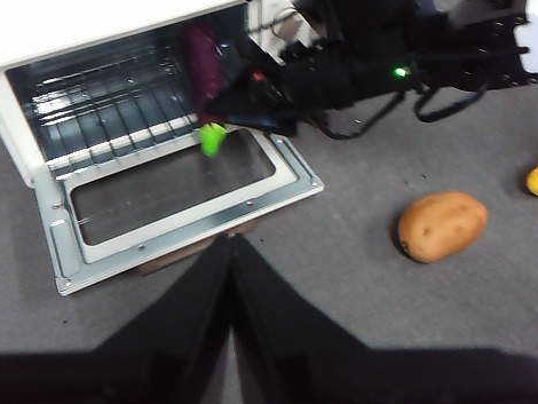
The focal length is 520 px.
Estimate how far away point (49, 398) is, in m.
0.052
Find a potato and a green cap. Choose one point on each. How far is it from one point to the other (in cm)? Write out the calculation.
Potato: pixel (441, 224), depth ≈ 51.5 cm
Green cap: pixel (212, 133), depth ≈ 56.0 cm
Gap in the image plane ≈ 24.6 cm
Depth gap = 56.0 - 51.5 = 4.5 cm
Total distance = √(gap in the image plane² + depth gap²) = √(24.6² + 4.5²) = 25.0 cm
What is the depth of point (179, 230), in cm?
53.1
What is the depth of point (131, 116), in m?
0.662
